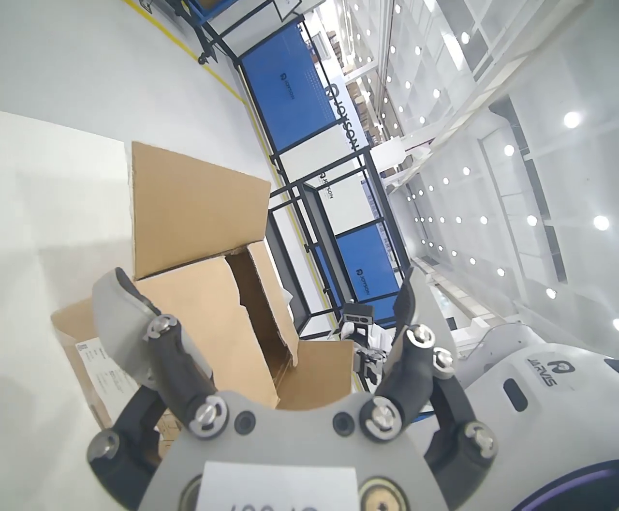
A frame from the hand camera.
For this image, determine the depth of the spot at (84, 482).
about 0.23 meters

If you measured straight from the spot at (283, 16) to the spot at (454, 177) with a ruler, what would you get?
about 4.65 meters

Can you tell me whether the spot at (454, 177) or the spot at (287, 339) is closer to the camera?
the spot at (287, 339)

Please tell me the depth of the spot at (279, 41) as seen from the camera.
about 3.03 meters

